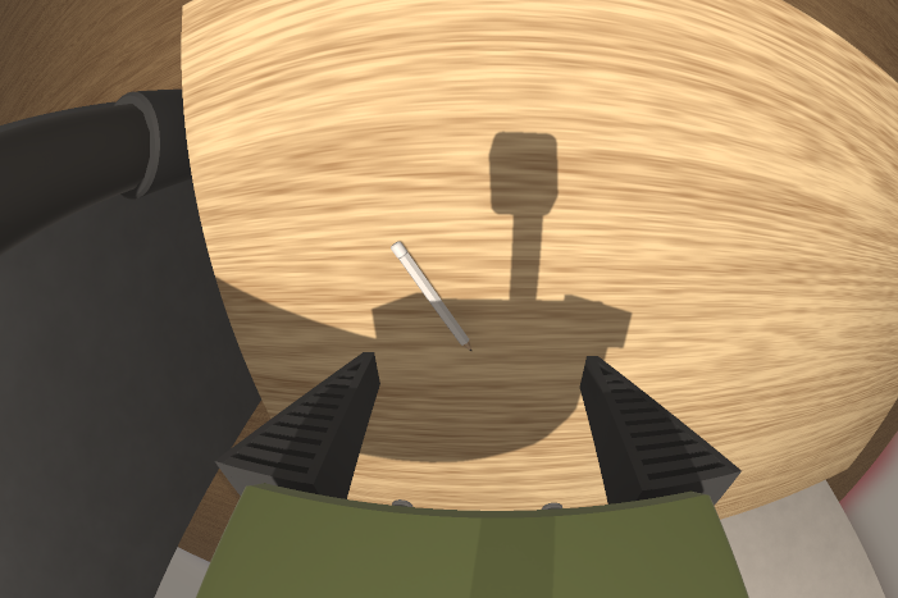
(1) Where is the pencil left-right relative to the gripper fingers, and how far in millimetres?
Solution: left by 33mm
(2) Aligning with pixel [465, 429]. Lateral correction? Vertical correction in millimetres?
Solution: left by 12mm and down by 153mm
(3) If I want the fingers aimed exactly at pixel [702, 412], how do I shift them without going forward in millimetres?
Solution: right by 227mm and down by 145mm
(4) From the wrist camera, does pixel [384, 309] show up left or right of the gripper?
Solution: left
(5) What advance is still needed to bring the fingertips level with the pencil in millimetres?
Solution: about 97mm
